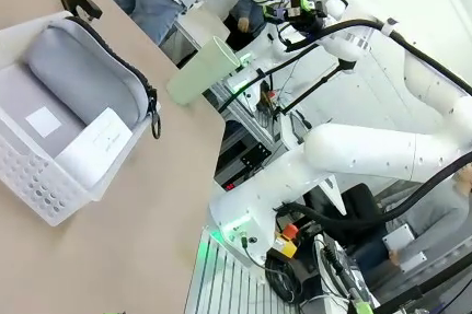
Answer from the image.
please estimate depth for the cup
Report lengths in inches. 32.8 in
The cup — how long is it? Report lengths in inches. 6.9 in
